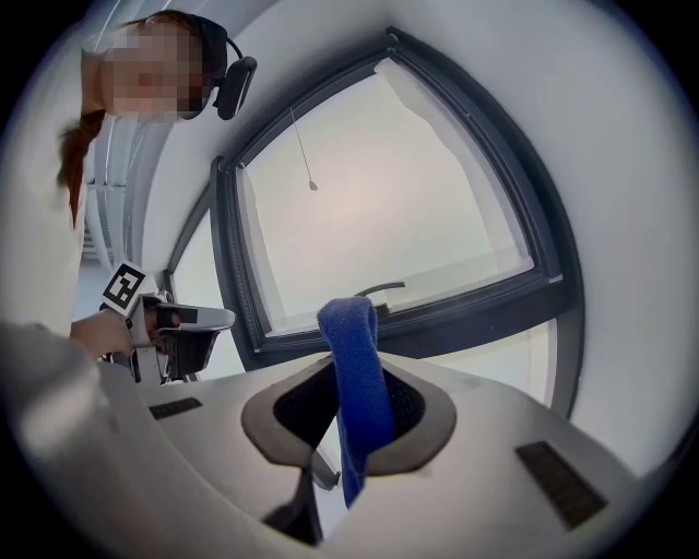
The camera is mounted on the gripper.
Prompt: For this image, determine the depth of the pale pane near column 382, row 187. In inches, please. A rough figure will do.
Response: 15 inches

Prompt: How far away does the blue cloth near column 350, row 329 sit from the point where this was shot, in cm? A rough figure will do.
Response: 8 centimeters

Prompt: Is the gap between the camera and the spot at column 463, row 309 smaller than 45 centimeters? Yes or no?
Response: Yes

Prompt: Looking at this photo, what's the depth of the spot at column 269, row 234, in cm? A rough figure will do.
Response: 54 centimeters

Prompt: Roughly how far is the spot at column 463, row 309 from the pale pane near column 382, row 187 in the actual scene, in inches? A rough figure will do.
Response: 13 inches

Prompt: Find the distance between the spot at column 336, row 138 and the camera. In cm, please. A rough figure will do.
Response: 40 centimeters

